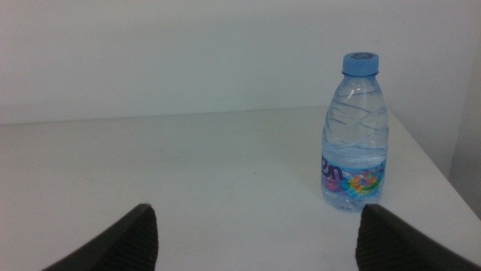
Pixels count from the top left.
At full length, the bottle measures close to 7 inches.
